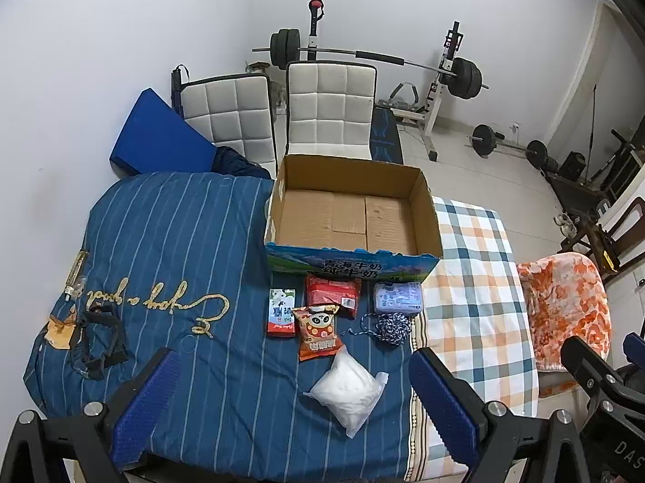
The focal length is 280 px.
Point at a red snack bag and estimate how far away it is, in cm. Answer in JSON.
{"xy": [322, 291], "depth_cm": 52.6}
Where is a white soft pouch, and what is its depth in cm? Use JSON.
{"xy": [348, 390], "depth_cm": 41.4}
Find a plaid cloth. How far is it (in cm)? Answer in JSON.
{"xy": [473, 320], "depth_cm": 51.3}
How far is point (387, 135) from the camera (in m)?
1.674
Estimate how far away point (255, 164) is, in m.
1.164
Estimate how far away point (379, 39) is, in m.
1.468
